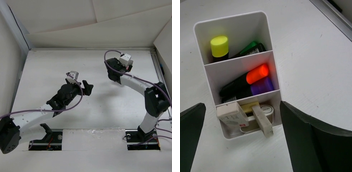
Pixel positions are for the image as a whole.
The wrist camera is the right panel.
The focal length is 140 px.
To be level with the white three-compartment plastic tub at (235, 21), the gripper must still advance 104 millimeters.
